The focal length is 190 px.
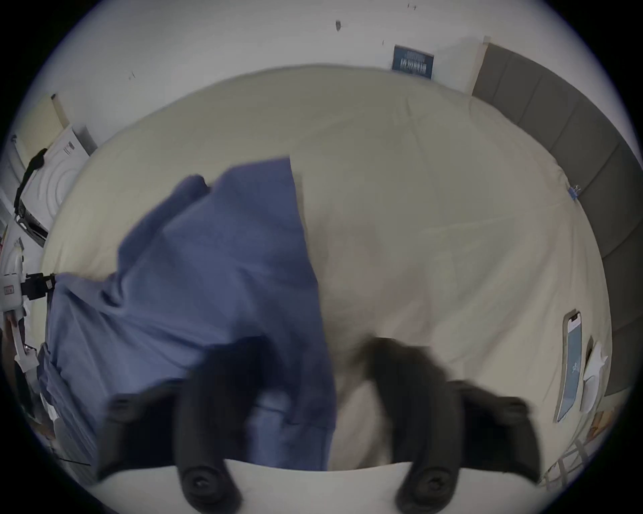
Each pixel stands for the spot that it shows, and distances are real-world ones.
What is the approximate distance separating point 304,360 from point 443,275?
0.10 meters

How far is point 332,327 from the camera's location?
0.10 meters

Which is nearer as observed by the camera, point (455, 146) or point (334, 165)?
point (334, 165)

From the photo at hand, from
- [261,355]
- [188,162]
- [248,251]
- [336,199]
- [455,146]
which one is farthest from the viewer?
[455,146]

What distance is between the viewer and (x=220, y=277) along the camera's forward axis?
0.11m

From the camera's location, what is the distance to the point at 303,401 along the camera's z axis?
0.08 metres

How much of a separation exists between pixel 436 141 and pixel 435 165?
2.47 inches

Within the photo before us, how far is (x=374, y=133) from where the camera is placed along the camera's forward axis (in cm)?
18.0

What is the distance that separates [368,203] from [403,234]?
0.03m

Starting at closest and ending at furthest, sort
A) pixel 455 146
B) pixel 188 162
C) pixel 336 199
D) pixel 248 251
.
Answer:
pixel 248 251, pixel 336 199, pixel 188 162, pixel 455 146

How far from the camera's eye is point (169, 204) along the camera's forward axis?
125 millimetres

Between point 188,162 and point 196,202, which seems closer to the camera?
point 196,202

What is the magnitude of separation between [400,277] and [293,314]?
69 mm

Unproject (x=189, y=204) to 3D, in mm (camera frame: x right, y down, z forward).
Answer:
(-110, -44, 130)

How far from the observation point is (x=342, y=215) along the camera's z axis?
0.426 ft

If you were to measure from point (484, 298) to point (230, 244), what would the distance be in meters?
0.18

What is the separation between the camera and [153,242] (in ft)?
0.37

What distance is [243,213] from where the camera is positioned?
0.403ft

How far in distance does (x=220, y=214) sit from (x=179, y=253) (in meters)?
0.04

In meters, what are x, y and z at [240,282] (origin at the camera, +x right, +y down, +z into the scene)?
(-0.049, 0.015, 0.108)

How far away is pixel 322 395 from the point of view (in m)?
0.09

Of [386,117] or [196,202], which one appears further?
[386,117]

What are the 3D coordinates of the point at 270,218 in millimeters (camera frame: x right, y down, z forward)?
(-34, -26, 123)
